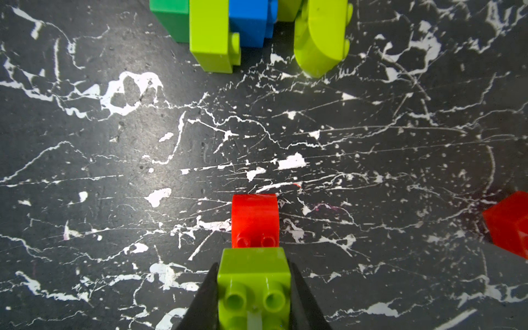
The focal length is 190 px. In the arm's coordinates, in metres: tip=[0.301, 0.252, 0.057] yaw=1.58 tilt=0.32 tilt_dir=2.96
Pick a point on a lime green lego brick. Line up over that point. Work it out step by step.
Lime green lego brick: at (253, 278)
Where the gripper would land: (257, 273)
Offset right in the picture ≈ -0.003 m
Offset up in the picture ≈ 0.010 m (measured parallel to the ground, though from here the point appears below the landing spot)
Picture right, in the arm's axes = (cos(yaw), sin(yaw)) = (cos(1.58), sin(1.58)) = (-0.009, 1.000)
Picture up, in the arm's axes = (-sin(yaw), cos(yaw)) = (-1.000, -0.009)
Move = offset right · picture right + offset up · picture up = -0.003 · (-0.009, 1.000) + 0.010 · (-1.000, -0.009) = (-0.010, -0.003) m
Target = tip + move = (0.301, 0.252) + (-0.010, -0.003) = (0.291, 0.249) m
Length of the move = √((-0.010)² + (-0.003)²) = 0.010 m
Lined up to begin with (within 0.02 m)? 0.010 < 0.02, so yes
